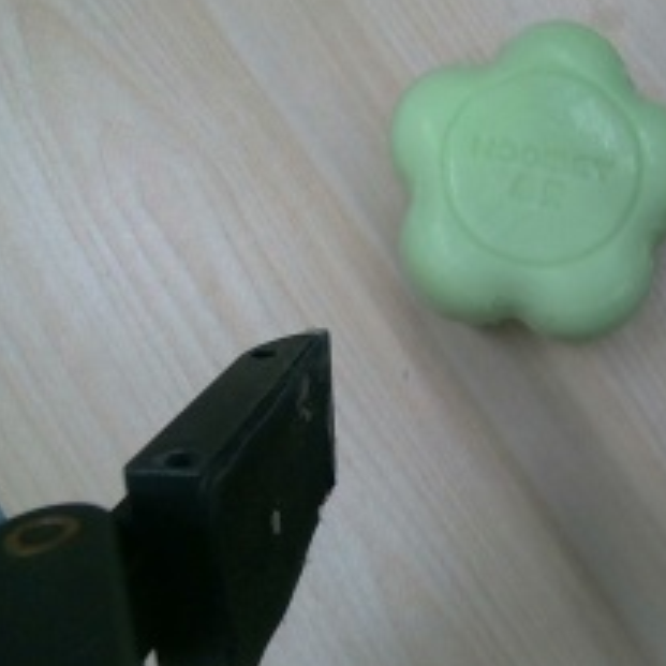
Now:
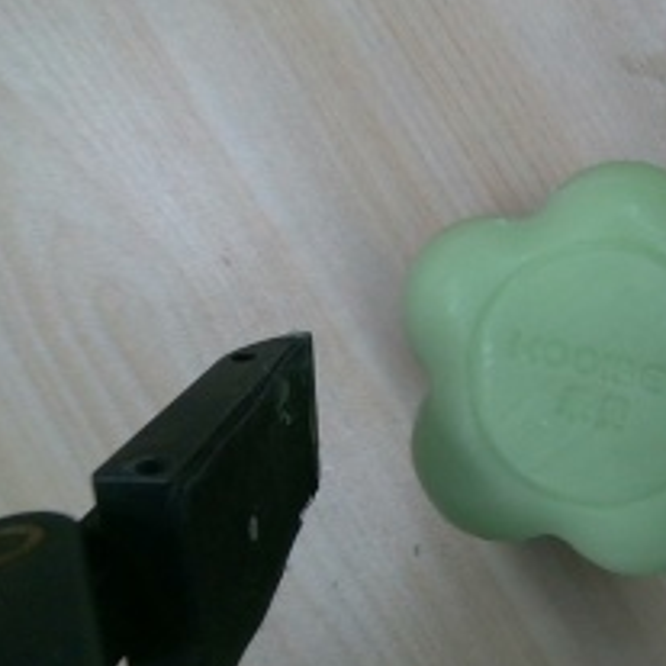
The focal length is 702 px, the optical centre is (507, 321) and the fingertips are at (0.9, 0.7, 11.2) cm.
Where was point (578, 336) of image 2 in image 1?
[524, 137]
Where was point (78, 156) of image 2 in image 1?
[126, 73]
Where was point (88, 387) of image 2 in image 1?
[152, 291]
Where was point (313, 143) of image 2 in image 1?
[313, 50]
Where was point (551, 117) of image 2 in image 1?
[501, 26]
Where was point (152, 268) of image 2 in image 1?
[186, 159]
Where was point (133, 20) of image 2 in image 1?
out of view
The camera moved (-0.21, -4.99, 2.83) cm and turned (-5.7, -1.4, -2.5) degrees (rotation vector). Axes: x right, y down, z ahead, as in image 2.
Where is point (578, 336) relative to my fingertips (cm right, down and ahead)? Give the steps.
Match in image 1: (524, 137)
Lens distortion: small
Corrected for the turn = (524, 137) rotated by (5.7, 1.4, 2.5) degrees = (552, 61)
Shift in y = 61 - 336 = -275 px
Pixels from centre = 61 - 321 = -260 px
Depth = (focal length * move down - pixels from centre * move ahead) / shift = (702 * (-4.99) - (-260) * 2.83) / (-275) = (-3502.98 - (-735.8)) / (-275) = -2767.18 / (-275) = 10.1 cm
Right of the camera = (x - centre x) * depth / focal length = (578 - 507) * 10.1 / 702 = 1.0 cm
Down from the camera = (y - centre y) * depth / focal length = (336 - 321) * 10.1 / 702 = 0.2 cm
From the fingertips = (right, down, depth) - fingertips = (1.0, 0.2, 10.1) - (0.9, 0.7, 11.2) = (0.1, -0.5, -1.1) cm
Is that point where the fingertips would close? yes
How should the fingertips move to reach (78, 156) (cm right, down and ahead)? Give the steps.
Match in image 1: (126, 73)
Lens distortion: small
Corrected for the turn = (126, 73) rotated by (5.7, 1.4, 2.5) degrees = (145, -22)
Shift in y = -22 - 156 = -178 px
Pixels from centre = -22 - 321 = -343 px
Depth = (focal length * move down - pixels from centre * move ahead) / shift = (702 * (-4.99) - (-343) * 2.83) / (-178) = (-3502.98 - (-970.69)) / (-178) = -2532.29 / (-178) = 14.2 cm
Right of the camera = (x - centre x) * depth / focal length = (78 - 507) * 14.2 / 702 = -8.7 cm
Down from the camera = (y - centre y) * depth / focal length = (156 - 321) * 14.2 / 702 = -3.3 cm
From the fingertips = (right, down, depth) - fingertips = (-8.7, -3.3, 14.2) - (0.9, 0.7, 11.2) = (-9.6, -4.0, 3.0) cm
Is that point where the fingertips would close? no
